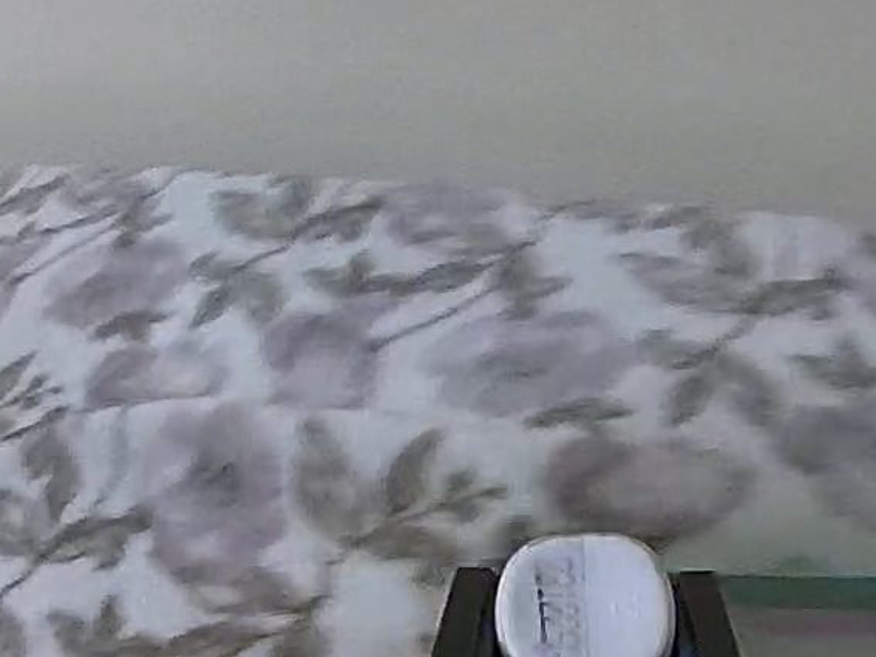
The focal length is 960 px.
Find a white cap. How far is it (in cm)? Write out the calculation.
Pixel: (586, 606)
Endpoints: (496, 616), (674, 616)
Size in pixels = 674 - 496 = 178 px
True size ≈ 2.0 cm
Depth = focal length × true size / size in pixels = 960 × 2.0 / 178 = 10.8 cm
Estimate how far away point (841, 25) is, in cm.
37.9
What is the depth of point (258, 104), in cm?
46.7
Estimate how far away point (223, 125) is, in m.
0.480
